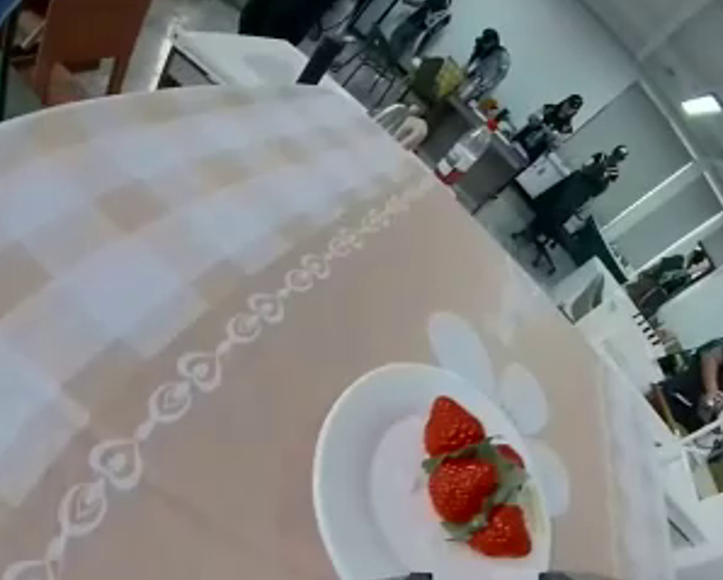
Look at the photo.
### Which is the closer of the two, pixel (x=447, y=379) or pixel (x=389, y=493)?
A) pixel (x=389, y=493)
B) pixel (x=447, y=379)
A)

### Would you say the plate @ (x=391, y=513) sits under 6 cm away from the camera?
A) Yes
B) No
B)

### Depth-wise, pixel (x=491, y=535) or pixel (x=258, y=205): which comes first?
A) pixel (x=258, y=205)
B) pixel (x=491, y=535)
B)

### Determine whether pixel (x=493, y=256) is positioned at a distance of less than 58 cm from the camera.
A) No
B) Yes
B)

### In this picture, how far from the camera is pixel (x=714, y=91)?
A) 163.3 cm
B) 284.8 cm
B)

